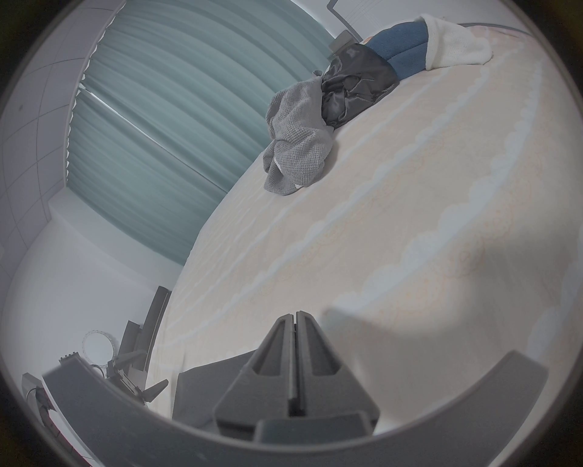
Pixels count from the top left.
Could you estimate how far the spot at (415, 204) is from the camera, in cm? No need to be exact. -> Approximately 9 centimetres.
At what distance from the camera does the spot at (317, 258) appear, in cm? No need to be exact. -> Approximately 13 centimetres.
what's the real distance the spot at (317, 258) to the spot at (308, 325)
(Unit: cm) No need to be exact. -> Approximately 6 centimetres.
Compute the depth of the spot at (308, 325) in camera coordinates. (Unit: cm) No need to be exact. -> Approximately 8 centimetres.
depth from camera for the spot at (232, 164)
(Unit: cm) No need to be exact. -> Approximately 135 centimetres.
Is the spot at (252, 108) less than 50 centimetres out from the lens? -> No.
